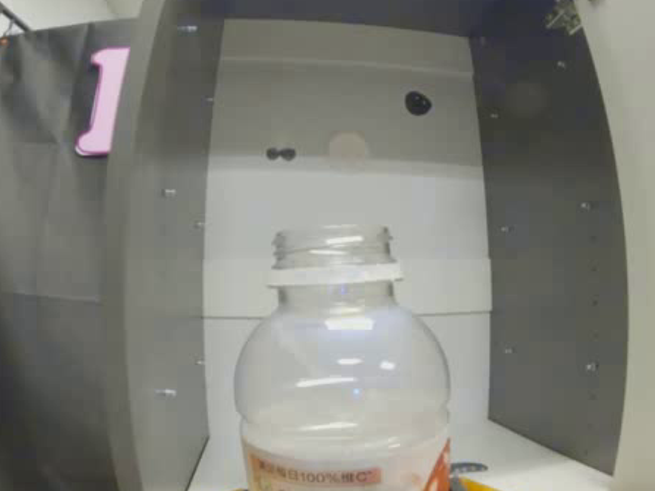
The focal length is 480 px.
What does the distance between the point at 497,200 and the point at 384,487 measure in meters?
0.526

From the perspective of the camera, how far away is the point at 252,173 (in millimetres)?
568

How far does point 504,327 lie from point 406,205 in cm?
21.6

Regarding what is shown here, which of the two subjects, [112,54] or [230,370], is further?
[112,54]

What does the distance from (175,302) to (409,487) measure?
1.037 feet

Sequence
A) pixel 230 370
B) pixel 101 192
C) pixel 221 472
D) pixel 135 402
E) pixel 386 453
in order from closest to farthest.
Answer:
pixel 386 453 < pixel 135 402 < pixel 221 472 < pixel 230 370 < pixel 101 192

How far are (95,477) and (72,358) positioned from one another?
0.933ft

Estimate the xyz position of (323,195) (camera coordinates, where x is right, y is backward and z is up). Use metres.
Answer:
(-0.006, -0.579, 0.070)

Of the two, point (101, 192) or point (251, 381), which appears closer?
point (251, 381)

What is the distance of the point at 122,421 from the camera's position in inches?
9.63

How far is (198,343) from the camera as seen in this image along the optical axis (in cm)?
49.4

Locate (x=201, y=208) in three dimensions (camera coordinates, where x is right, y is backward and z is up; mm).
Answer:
(-143, -517, 47)

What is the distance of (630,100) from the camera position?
0.982 feet

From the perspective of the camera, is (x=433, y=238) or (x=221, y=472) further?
(x=433, y=238)

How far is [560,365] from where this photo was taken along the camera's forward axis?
0.415 meters

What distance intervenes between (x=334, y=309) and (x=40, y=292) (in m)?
0.956

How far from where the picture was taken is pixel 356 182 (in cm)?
58.8

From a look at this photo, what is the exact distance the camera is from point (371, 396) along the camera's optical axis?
0.109 m

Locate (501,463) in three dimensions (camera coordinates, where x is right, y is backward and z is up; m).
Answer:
(0.178, -0.410, -0.256)

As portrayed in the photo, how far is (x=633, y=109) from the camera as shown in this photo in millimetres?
298

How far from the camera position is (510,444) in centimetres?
46.2

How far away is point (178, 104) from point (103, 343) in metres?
0.232

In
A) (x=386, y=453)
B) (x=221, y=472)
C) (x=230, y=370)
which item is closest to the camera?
(x=386, y=453)
